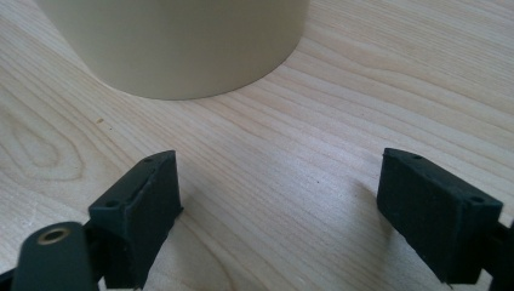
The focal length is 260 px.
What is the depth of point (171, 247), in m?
0.095
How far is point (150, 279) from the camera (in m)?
0.090
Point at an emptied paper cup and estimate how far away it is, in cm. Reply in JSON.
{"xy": [173, 50], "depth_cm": 10.1}
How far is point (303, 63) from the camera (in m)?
0.139
